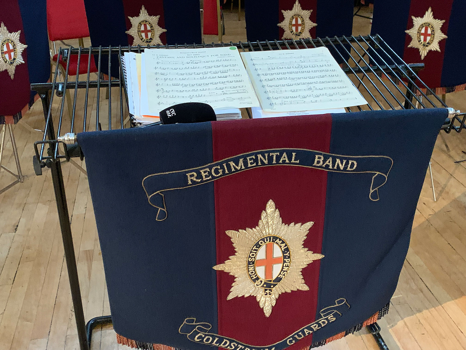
To fit around the gold star badge located at 269,259, the fingers should spread 0.7 feet.
From where the picture was taken, the gold star badge located at 269,259 is about 5.1 feet away.
Measured from the camera, the open sheet music page located at 299,80 is 5.3 feet away.
